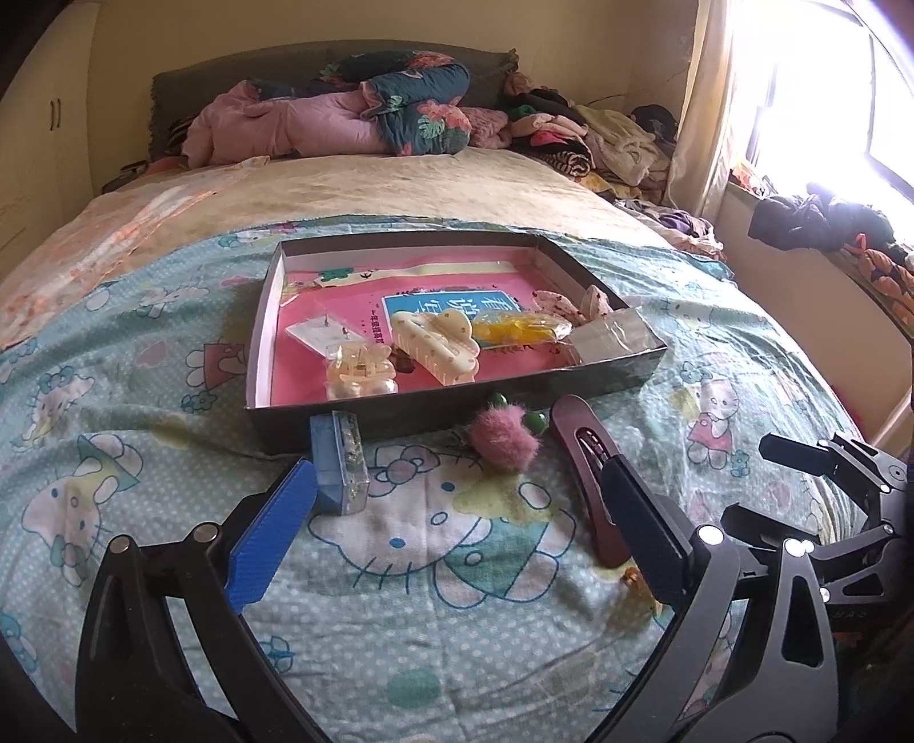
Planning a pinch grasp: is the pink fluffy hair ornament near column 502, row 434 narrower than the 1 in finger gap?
no
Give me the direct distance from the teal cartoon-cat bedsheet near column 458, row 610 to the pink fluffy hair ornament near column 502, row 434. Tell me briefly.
Estimated: 3.6 in.
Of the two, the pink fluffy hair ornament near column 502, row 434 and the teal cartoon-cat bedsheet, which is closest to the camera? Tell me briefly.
The teal cartoon-cat bedsheet.
